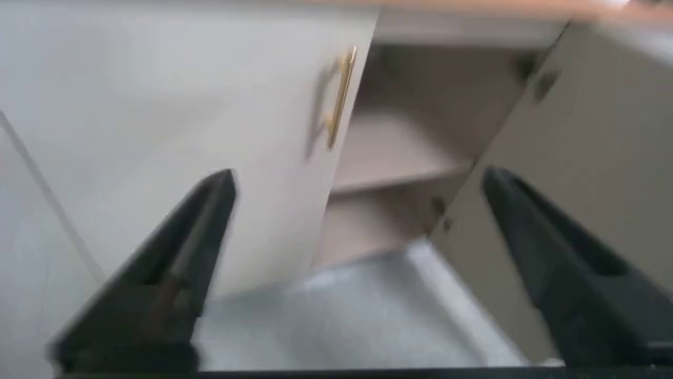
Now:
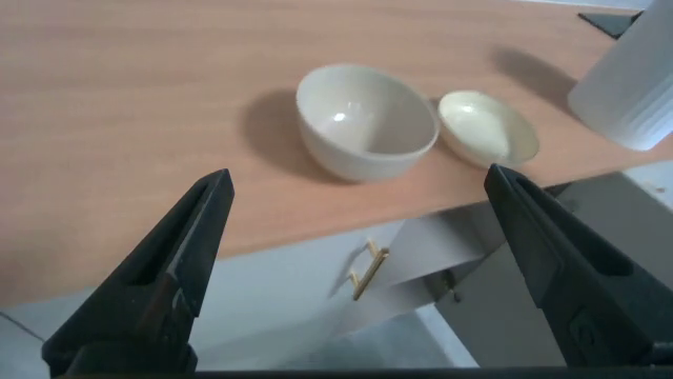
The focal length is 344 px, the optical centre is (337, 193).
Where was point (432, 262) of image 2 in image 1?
[416, 167]
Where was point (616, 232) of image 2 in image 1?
[587, 87]
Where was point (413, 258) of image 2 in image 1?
[397, 163]
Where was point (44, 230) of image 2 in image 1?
out of view
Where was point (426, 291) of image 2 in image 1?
[417, 228]
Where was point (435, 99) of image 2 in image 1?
out of view
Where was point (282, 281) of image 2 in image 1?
[250, 99]
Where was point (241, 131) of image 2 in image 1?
out of view
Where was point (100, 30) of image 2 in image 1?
out of view
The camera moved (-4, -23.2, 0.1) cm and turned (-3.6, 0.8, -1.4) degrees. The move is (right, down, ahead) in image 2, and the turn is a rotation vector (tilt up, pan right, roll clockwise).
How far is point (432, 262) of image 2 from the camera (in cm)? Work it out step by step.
Same point in image 1: (416, 167)
Lens distortion: small
Corrected for the turn = (416, 167) rotated by (3.6, -0.8, 1.4) degrees = (412, 147)
Shift in y = 147 − 262 = -115 px
Pixels from centre = 147 − 193 = -46 px
Depth = (focal length × move down − pixels from centre × move ahead) ÷ shift = (344 × (-23.2) − (-46) × 0.1) ÷ (-115) = (-7980.8 − (-4.6)) ÷ (-115) = -7976.2 ÷ (-115) = 69.4 cm
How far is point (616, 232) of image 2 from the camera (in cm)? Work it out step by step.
Same point in image 1: (587, 87)
Lens distortion: small
Corrected for the turn = (587, 87) rotated by (3.6, -0.8, 1.4) degrees = (588, 70)
Shift in y = 70 − 232 = -162 px
Pixels from centre = 70 − 193 = -123 px
Depth = (focal length × move down − pixels from centre × move ahead) ÷ shift = (344 × (-23.2) − (-123) × 0.1) ÷ (-162) = (-7980.8 − (-12.3)) ÷ (-162) = -7968.5 ÷ (-162) = 49.2 cm
